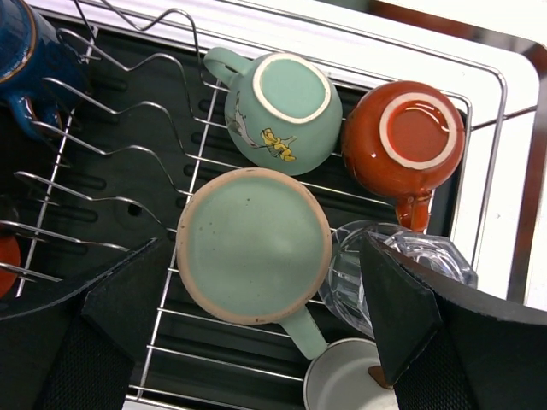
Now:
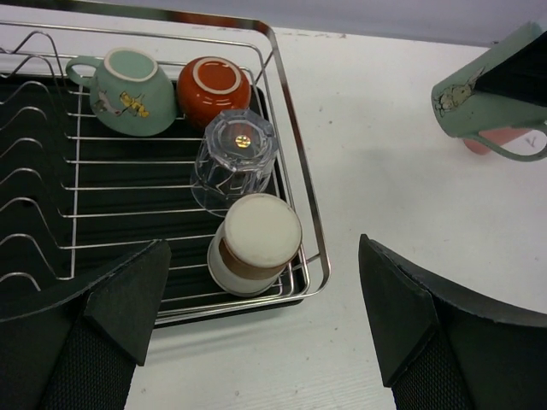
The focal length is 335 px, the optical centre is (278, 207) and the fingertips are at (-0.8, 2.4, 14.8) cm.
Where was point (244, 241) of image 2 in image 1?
out of view
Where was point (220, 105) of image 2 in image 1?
[403, 183]
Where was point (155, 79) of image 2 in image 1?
[319, 119]
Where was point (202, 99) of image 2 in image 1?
[377, 164]
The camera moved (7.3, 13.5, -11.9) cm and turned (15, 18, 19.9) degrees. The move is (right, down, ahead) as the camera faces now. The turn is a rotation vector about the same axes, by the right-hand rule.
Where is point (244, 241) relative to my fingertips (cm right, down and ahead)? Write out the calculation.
In image 1: out of view, so can't triangulate
Depth by eye ≈ 26.1 cm
Right of the camera = (x - centre x) · depth / focal length = (244 - 278) · 26.1 / 335 = -2.6 cm
Down from the camera = (y - centre y) · depth / focal length = (241 - 207) · 26.1 / 335 = 2.6 cm
Offset = (right, down, depth) - fingertips = (-2.6, 2.6, 26.1) - (-0.8, 2.4, 14.8) = (-1.8, 0.2, 11.3) cm
Between the fingers? no
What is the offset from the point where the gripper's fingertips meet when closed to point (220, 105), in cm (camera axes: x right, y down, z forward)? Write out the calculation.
In image 1: (403, 183)
Lens distortion: small
With the camera's turn undone = (403, 183) rotated by (-15, -18, -19.9) degrees = (294, 248)
Shift in y = 248 - 105 = 143 px
Pixels from centre = 248 - 207 = 41 px
Depth = (focal length · move down - pixels from centre · move ahead) / shift = (335 · 13.5 - 41 · (-11.9)) / 143 = (4522.5 - (-487.9)) / 143 = 5010.4 / 143 = 35.0 cm
Right of the camera ≈ -6.2 cm
Down from the camera ≈ -10.8 cm
Offset = (right, down, depth) - fingertips = (-6.2, -10.8, 35.0) - (-0.8, 2.4, 14.8) = (-5.4, -13.2, 20.2) cm
Between the fingers? no
